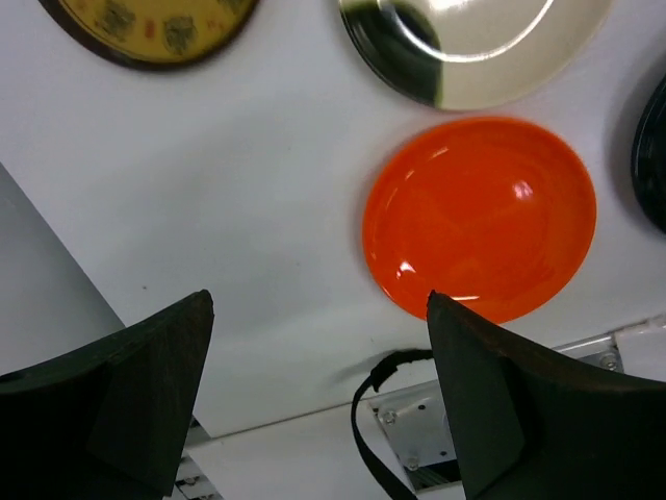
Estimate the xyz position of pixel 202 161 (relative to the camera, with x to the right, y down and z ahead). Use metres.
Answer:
(-0.094, -0.062, 0.285)

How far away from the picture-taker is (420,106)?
0.26 meters

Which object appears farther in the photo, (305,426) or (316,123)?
(305,426)

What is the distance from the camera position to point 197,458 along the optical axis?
0.41 m

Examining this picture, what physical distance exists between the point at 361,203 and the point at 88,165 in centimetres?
20.0

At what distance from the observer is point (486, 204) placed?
0.28 metres

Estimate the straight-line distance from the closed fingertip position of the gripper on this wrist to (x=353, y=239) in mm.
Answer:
154

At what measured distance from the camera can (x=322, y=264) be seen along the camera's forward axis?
0.31 metres

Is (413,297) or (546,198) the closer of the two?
(546,198)

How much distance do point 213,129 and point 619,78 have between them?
254 mm

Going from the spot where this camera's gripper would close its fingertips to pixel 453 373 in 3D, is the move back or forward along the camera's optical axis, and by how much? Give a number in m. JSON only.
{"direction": "back", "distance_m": 0.032}

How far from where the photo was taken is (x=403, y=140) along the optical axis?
0.27 m

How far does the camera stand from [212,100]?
26.6cm

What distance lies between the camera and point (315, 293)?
323mm

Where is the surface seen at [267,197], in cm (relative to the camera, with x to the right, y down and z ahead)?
(-4.9, -3.8, 29.2)

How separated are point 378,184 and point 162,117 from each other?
15.2 centimetres

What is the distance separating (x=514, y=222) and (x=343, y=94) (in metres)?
0.14

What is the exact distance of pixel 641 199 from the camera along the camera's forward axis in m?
0.25

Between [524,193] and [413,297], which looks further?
[413,297]

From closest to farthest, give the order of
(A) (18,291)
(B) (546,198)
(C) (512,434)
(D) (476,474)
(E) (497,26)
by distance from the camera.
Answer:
(C) (512,434) < (D) (476,474) < (E) (497,26) < (B) (546,198) < (A) (18,291)

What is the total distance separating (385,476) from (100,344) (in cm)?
23.9

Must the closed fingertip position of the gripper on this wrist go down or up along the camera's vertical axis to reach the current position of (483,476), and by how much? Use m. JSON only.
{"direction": "down", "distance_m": 0.035}

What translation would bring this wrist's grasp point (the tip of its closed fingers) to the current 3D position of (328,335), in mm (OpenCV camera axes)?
(0, 52, 190)

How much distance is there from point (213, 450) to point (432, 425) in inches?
8.47

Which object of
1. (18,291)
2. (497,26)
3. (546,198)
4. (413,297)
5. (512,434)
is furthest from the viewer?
(18,291)

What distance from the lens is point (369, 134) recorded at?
26.7 cm

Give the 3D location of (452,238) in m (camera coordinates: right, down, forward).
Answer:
(0.081, -0.009, 0.287)
